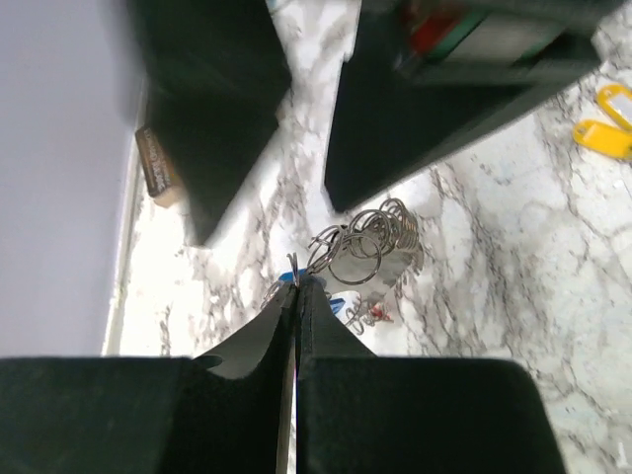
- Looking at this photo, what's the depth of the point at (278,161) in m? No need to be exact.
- 0.45 meters
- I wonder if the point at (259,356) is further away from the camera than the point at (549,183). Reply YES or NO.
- NO
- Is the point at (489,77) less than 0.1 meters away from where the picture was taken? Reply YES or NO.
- YES
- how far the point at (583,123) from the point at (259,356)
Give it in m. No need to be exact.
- 0.37 meters
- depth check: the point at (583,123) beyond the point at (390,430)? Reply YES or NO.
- YES
